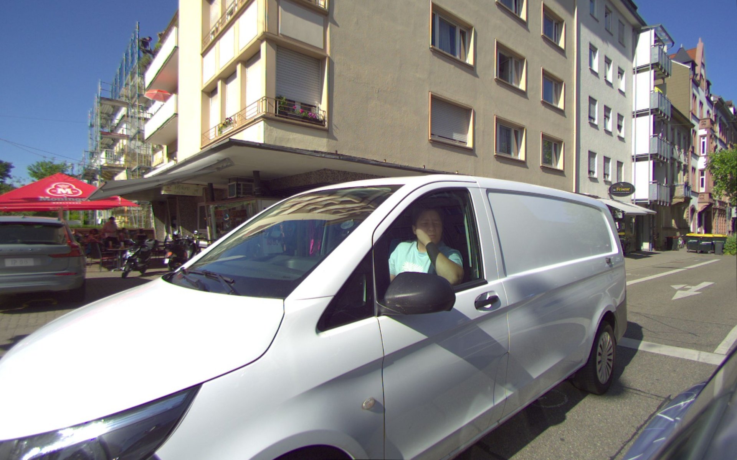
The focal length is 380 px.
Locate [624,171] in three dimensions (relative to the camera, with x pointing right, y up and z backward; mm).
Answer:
(16057, 3199, -23454)

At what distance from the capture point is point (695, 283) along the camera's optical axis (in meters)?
10.7

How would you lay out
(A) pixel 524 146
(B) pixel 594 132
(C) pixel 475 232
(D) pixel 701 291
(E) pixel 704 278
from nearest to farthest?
(C) pixel 475 232
(D) pixel 701 291
(E) pixel 704 278
(A) pixel 524 146
(B) pixel 594 132

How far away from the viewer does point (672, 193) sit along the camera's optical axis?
82.4 feet

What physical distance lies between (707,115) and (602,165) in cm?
2791

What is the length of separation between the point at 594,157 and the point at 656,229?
39.4ft

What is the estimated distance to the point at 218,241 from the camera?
2841mm

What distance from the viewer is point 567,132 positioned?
59.1 ft

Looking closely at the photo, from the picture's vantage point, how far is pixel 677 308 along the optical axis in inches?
289

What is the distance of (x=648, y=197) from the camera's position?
24104mm

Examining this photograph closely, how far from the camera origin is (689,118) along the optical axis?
33.1m

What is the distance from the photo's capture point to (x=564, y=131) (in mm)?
17885

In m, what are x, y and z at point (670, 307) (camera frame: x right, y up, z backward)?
(6.00, -1.54, -7.45)

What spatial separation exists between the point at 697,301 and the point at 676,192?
29040 millimetres

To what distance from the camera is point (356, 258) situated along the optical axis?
3.25 metres

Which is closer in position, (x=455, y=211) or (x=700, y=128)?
(x=455, y=211)

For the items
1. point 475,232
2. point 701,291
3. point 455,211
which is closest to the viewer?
point 475,232

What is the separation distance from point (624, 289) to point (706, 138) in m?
40.8

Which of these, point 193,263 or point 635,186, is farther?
point 635,186

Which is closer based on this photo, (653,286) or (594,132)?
(653,286)

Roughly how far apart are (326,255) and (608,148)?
23.3 meters

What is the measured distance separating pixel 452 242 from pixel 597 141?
2191 cm

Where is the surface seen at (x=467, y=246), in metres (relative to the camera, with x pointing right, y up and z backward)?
(0.67, -0.13, -2.46)
